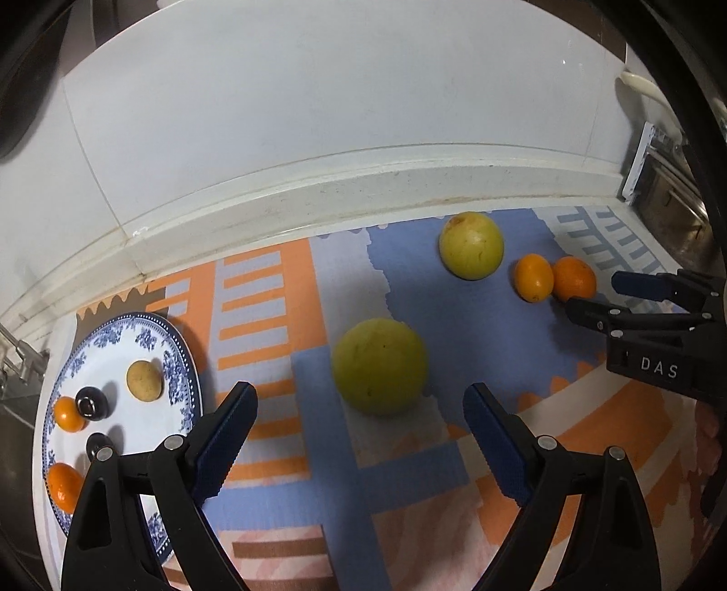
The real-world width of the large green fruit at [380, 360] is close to 0.05 metres.
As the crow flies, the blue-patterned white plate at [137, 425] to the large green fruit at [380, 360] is 0.17 metres.
